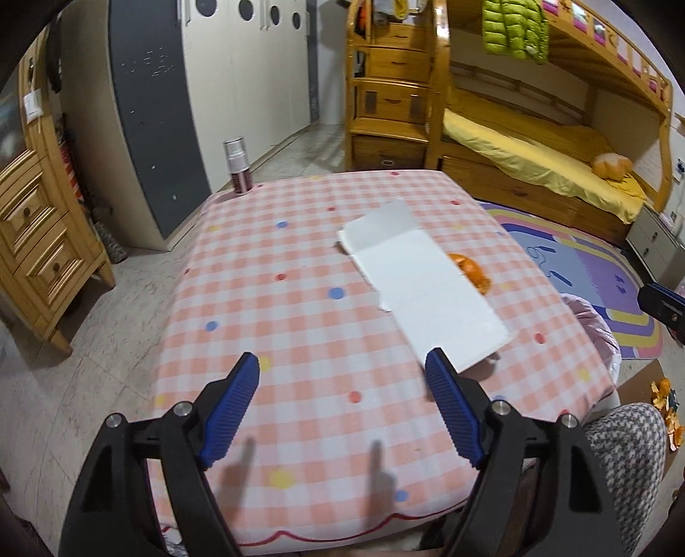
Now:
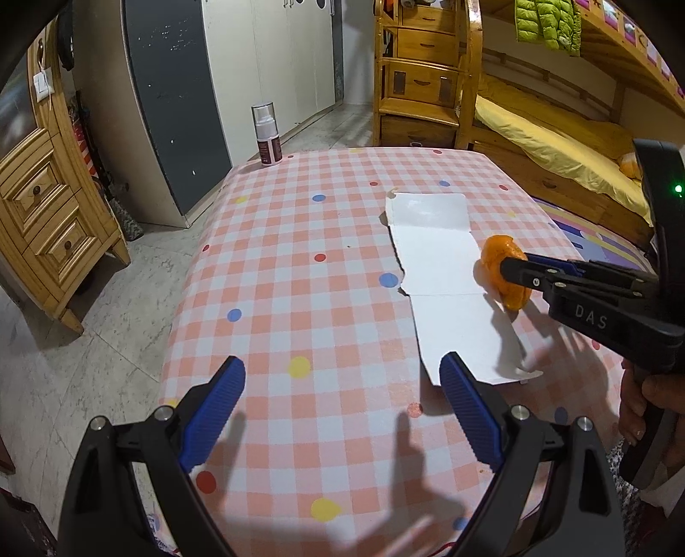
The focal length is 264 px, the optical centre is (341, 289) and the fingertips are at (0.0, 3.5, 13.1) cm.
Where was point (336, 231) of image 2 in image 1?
[295, 253]
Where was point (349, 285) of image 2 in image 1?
[303, 299]
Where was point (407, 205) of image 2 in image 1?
[358, 227]
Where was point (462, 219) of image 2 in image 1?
[409, 236]
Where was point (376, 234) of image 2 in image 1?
[329, 255]
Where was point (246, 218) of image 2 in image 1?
[220, 244]
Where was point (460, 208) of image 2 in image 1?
[408, 225]
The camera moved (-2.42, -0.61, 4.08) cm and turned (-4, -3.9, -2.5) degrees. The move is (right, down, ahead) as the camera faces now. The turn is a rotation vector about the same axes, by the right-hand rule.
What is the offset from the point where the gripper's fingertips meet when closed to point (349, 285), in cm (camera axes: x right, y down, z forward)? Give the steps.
Same point in image 1: (303, 299)
Lens distortion: small
Corrected for the turn = (303, 299) rotated by (4, 3.9, 2.5) degrees = (321, 279)
Parallax in x = 321 − 349 = -28 px
Pixels from centre = 321 − 341 = -20 px
Depth = (focal length × move right − pixels from centre × move ahead) / parallax = (264 × (-2.42) − (-20) × 4.08) / (-28) = (-638.88 − (-81.6)) / (-28) = -557.28 / (-28) = 19.9 cm
Right of the camera = (x − centre x) × depth / focal length = (349 − 341) × 19.9 / 264 = 0.6 cm
Down from the camera = (y − centre y) × depth / focal length = (285 − 289) × 19.9 / 264 = -0.3 cm
From the fingertips = (right, down, depth) − fingertips = (0.6, -0.3, 19.9) − (0.0, 3.5, 13.1) = (0.6, -3.8, 6.8) cm
Between the fingers? no
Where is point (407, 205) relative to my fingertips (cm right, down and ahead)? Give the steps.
Same point in image 1: (358, 227)
Lens distortion: too large to triangulate
Estimated depth ≈ 24.1 cm
Right of the camera ≈ 6.4 cm
Down from the camera ≈ -8.1 cm
From the fingertips = (right, down, depth) − fingertips = (6.4, -8.1, 24.1) − (0.0, 3.5, 13.1) = (6.4, -11.6, 11.0) cm
Between the fingers? no
